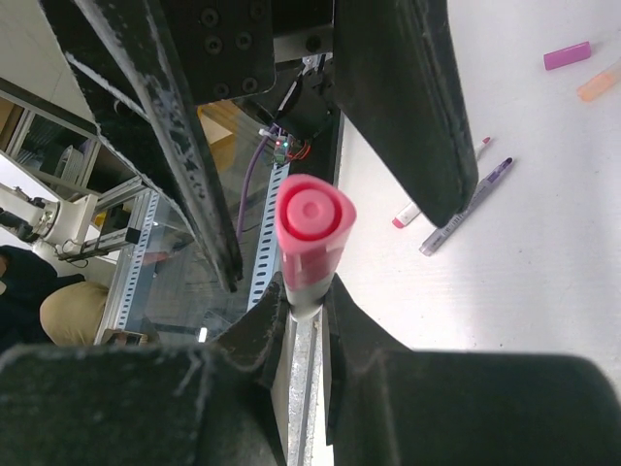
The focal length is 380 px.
In the approach direction, what's the distance between the fingertips and the purple cap at 568,55? Reply in plain English.
Still 8.8 inches.
Should you shift left or right to be lined up with the pen at 490,182? Reply in plain English.
My answer: right.
Is the tool tip left of the purple cap at 568,55? Reply YES or NO.
YES
Need depth of the pink cap at 315,216 from the camera. Reply in plain English.
The camera is 2.2 inches from the pink cap at 315,216.
What is the remaining forward travel for the fingers to reach the pen at 490,182? Reply in plain English.
It's 5.9 inches.
